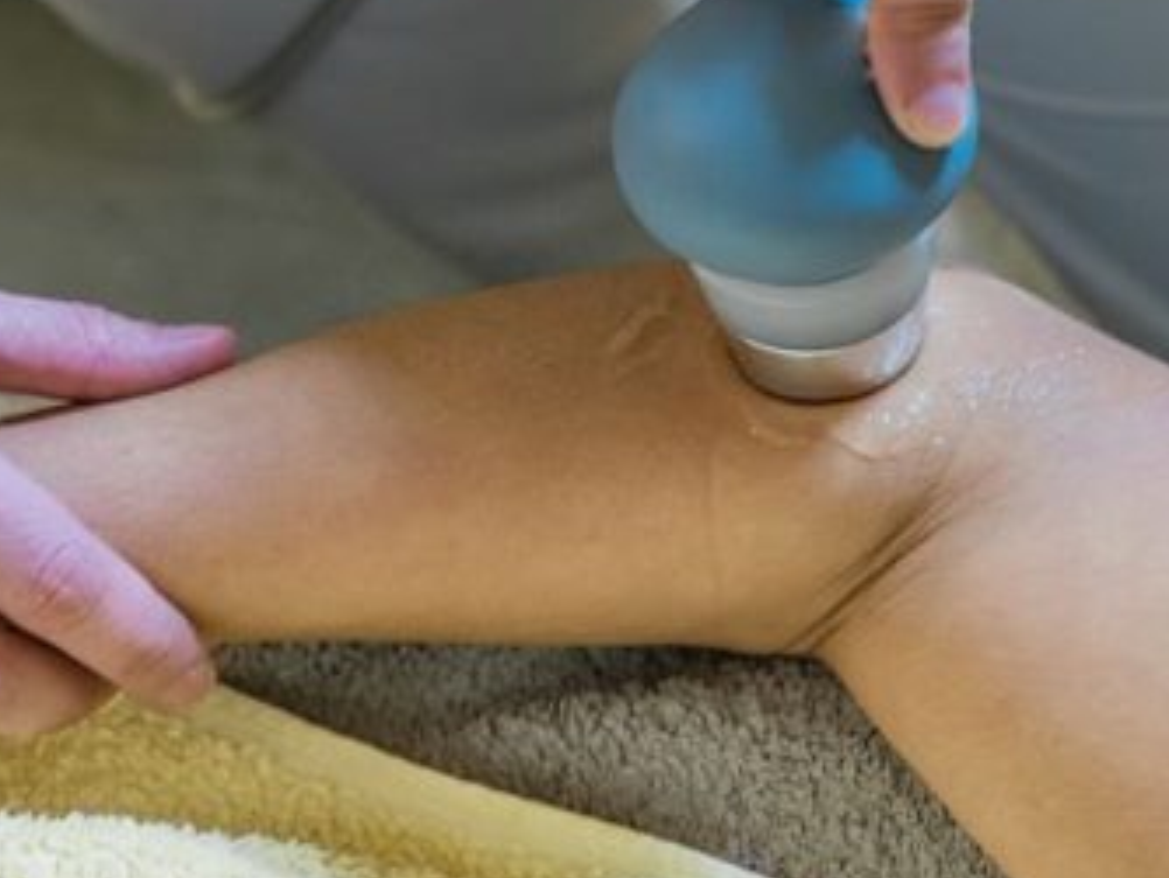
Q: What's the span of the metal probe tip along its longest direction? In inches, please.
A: 1.4
